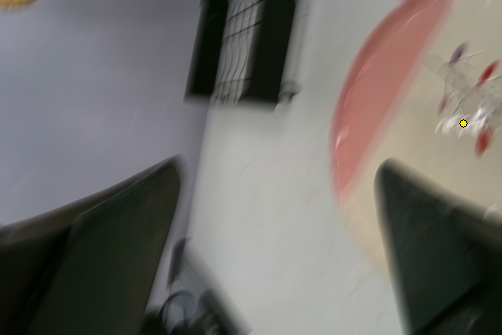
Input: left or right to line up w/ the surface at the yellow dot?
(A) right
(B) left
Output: A
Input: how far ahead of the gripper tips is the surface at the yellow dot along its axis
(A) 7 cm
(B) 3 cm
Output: A
